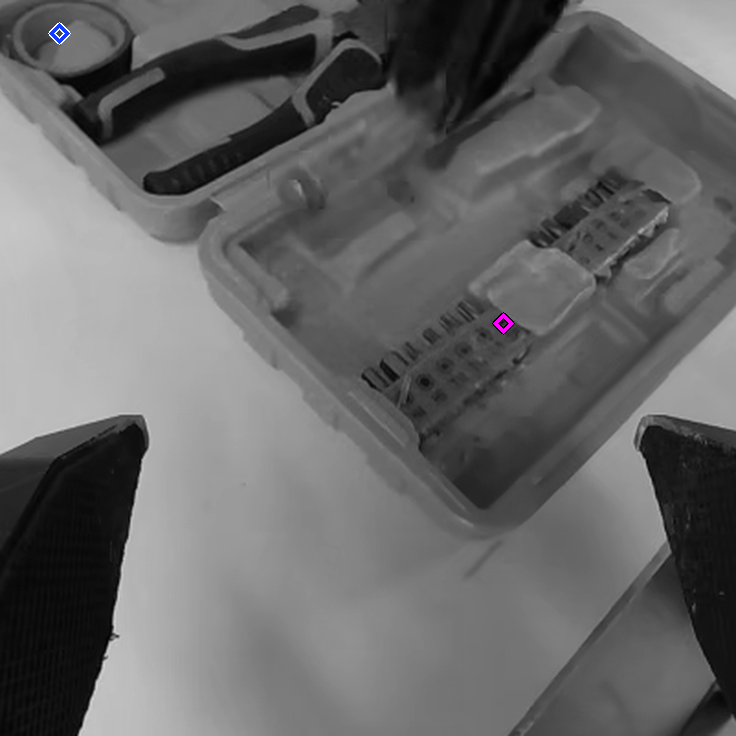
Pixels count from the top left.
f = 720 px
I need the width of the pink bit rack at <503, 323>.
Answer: around 19 millimetres
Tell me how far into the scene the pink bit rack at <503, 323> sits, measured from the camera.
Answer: around 206 millimetres
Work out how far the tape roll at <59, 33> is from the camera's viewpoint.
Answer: around 254 millimetres
